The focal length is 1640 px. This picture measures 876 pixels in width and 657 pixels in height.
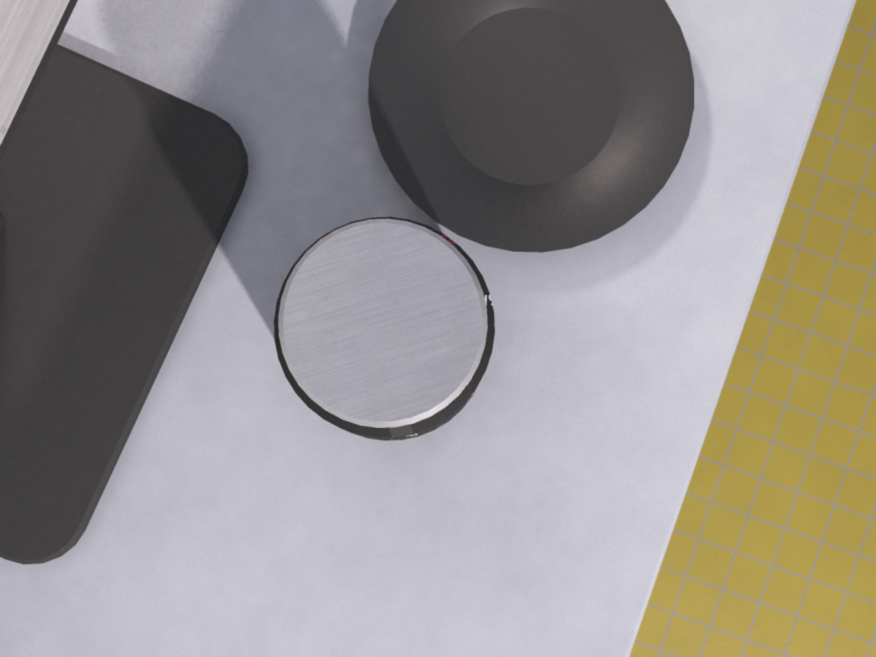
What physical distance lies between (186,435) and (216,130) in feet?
0.454

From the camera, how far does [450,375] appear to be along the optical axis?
62.9 cm

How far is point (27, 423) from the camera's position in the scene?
0.728 meters

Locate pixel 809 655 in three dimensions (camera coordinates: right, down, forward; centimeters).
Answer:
(34.2, 30.1, 150.5)

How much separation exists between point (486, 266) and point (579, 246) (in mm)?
43

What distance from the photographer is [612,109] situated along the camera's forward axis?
747 millimetres

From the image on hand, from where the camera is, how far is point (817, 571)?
1512mm

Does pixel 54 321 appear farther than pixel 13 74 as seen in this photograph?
Yes

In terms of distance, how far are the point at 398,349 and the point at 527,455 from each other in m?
0.131

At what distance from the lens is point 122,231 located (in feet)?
2.414

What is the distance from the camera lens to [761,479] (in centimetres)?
151.9

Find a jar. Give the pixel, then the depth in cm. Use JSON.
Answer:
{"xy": [385, 328], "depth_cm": 63.0}

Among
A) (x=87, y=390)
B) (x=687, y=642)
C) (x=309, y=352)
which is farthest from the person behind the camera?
(x=687, y=642)

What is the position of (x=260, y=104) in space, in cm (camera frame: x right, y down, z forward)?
(-8.1, -10.3, 75.1)

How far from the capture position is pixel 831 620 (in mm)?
1508

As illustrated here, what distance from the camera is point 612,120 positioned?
0.747 meters

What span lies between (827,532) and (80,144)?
0.974 m

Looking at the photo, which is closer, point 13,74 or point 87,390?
point 13,74
